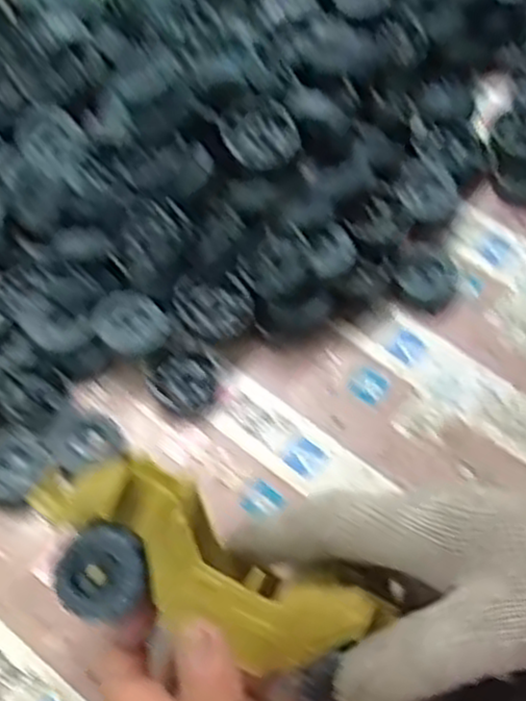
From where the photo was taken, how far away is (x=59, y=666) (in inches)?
14.97

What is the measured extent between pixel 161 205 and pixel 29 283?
9.2cm

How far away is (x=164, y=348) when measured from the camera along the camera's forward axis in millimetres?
469

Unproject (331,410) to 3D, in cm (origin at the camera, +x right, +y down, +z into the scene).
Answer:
(3.9, 3.6, 46.5)

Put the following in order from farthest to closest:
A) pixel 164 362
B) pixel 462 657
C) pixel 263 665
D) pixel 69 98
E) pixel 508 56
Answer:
pixel 508 56
pixel 69 98
pixel 164 362
pixel 263 665
pixel 462 657

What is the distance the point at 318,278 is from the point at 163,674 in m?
0.243

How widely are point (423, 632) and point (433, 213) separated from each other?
0.298 metres

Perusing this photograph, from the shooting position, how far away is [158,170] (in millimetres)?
483

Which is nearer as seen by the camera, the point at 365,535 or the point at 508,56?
the point at 365,535

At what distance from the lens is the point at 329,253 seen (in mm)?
479

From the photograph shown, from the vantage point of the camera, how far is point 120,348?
1.499ft

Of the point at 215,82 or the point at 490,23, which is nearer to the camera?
the point at 215,82

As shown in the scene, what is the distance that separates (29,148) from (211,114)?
0.381ft

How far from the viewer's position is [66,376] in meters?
0.462

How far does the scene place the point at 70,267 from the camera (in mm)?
478

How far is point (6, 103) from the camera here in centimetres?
54.9

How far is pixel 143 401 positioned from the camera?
0.463 meters

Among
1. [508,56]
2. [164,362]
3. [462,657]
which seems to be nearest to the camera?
[462,657]

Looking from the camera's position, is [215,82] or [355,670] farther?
[215,82]

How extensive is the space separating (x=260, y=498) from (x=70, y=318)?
14.8 cm

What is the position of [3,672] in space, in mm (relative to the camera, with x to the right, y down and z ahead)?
(-128, 158, 378)

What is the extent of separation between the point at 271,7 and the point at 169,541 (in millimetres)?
377

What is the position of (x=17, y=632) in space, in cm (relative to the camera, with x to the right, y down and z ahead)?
(-12.4, 14.1, 38.9)
